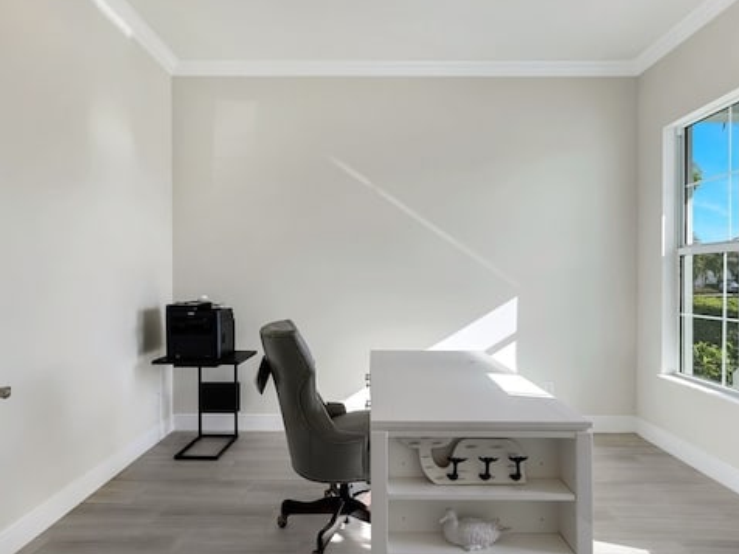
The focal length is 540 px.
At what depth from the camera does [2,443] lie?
2332 mm

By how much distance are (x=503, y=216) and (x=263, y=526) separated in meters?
2.91

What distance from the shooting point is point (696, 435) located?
3.51 metres

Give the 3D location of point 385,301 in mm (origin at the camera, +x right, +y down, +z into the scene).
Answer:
(133, 203, 4328)

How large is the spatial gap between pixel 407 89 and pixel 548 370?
2.53m

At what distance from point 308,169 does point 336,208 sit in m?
0.38

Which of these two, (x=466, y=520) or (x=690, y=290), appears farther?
(x=690, y=290)

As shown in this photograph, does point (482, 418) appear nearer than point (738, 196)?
Yes

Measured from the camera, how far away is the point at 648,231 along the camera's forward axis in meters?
4.14

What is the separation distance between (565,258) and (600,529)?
2.25 meters

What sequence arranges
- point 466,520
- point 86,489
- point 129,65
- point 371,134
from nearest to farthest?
point 466,520, point 86,489, point 129,65, point 371,134

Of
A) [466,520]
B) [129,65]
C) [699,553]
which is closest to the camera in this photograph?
[466,520]

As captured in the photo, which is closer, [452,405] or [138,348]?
[452,405]

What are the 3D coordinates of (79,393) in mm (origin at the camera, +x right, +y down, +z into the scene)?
(-1607, 648, 2971)

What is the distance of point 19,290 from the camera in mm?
2450

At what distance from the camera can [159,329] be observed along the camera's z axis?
161 inches

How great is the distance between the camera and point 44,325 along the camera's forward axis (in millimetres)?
2641

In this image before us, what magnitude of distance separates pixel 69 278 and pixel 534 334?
330 cm

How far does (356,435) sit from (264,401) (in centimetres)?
210

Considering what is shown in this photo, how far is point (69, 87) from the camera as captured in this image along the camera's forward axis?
2.89 m

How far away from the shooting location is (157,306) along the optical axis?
4075mm

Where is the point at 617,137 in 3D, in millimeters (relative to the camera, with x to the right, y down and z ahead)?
(1981, -1114, 4310)

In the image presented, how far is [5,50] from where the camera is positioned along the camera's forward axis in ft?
7.82
